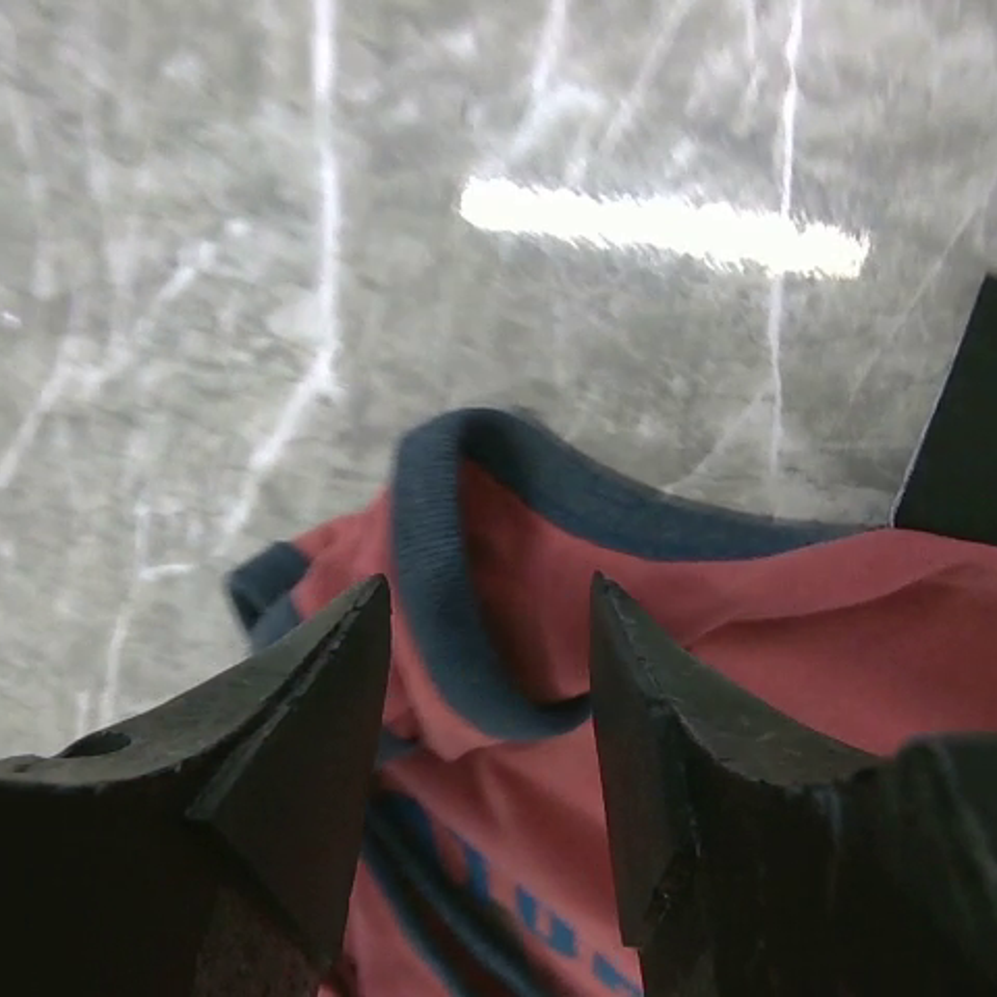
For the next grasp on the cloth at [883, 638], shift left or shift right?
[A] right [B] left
A
